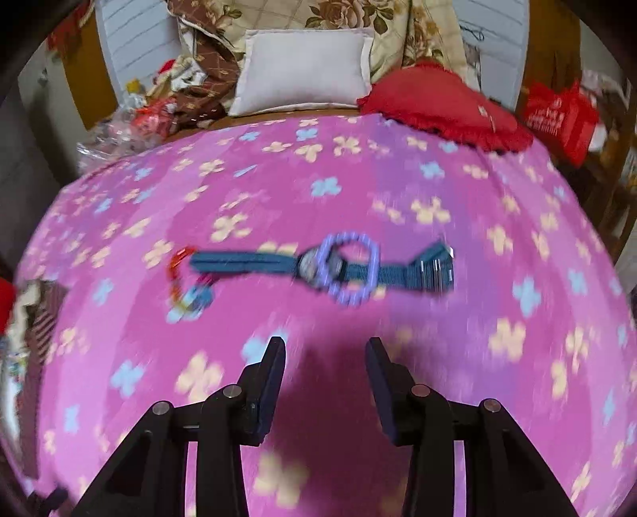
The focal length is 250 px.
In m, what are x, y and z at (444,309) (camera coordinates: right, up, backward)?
(0.102, -0.023, -0.183)

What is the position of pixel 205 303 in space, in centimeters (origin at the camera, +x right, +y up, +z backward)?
(-10.2, -1.9, -19.9)

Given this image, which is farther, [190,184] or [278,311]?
[190,184]

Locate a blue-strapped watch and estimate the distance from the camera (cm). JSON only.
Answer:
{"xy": [255, 265], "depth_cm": 20.7}

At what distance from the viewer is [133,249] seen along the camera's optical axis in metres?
0.251

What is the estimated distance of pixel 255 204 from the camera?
26.9 cm

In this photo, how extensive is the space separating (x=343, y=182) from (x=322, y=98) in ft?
1.484

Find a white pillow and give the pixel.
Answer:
(303, 68)

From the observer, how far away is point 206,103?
0.527m

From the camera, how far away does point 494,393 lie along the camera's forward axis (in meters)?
0.140

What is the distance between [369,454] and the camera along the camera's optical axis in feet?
0.427

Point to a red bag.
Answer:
[557, 119]

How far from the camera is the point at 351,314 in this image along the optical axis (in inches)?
7.39

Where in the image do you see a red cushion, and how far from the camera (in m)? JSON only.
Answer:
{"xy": [442, 103], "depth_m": 0.355}

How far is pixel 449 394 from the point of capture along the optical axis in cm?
14.6

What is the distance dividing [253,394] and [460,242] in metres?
0.235

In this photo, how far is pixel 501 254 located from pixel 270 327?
0.793 feet

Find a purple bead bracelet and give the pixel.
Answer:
(350, 271)

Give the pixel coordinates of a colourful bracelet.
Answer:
(187, 286)

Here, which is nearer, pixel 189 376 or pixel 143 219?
pixel 189 376

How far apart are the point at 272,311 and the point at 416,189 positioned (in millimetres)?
222

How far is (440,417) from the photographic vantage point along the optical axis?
6.0cm
